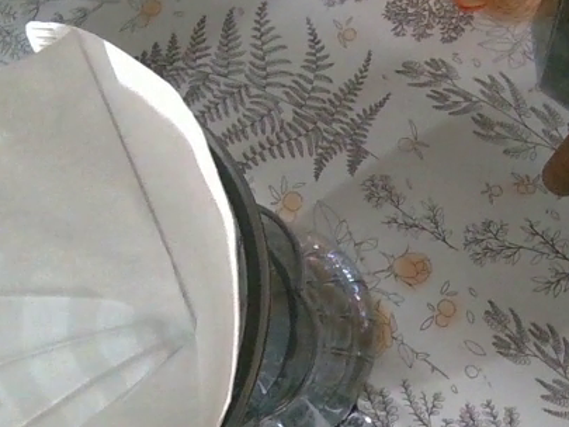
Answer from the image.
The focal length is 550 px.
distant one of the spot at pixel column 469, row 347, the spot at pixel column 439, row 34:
spot at pixel column 439, row 34
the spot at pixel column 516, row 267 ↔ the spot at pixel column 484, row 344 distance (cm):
4
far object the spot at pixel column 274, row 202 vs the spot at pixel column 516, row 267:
spot at pixel column 274, row 202
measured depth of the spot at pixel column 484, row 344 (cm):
25
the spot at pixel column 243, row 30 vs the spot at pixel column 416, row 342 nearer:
spot at pixel column 416, row 342
